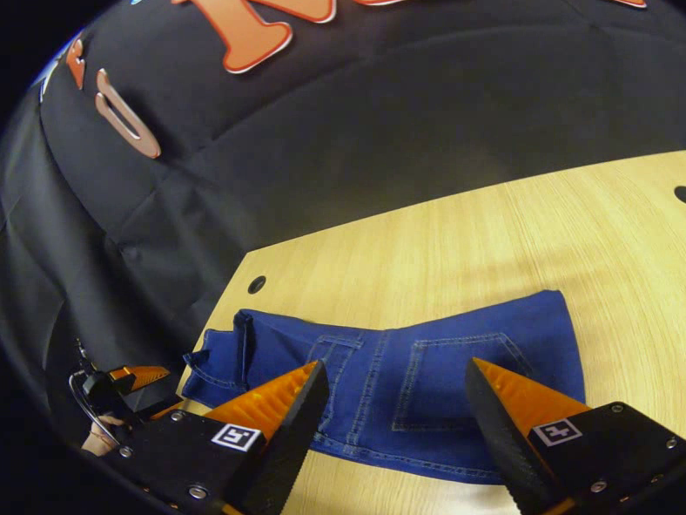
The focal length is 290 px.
Q: distance between the pale wood-grain worktop at <526, 226> and the back pocket at <439, 388>? Give it in cm. Digits only. -> 27.4
Which of the back pocket at <439, 388> and the wooden table at <570, 235> is the camera farther from? -> wooden table
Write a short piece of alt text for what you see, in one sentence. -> A robot gripper with orange-lined fingers reaches over a folded denim garment on a wooden table.
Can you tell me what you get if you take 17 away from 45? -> It's 28
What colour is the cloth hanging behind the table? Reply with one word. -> Black
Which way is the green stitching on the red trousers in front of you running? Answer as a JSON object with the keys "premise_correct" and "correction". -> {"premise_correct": false, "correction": "The garment is blue denim, not red, and its stitching is pale rather than green."}
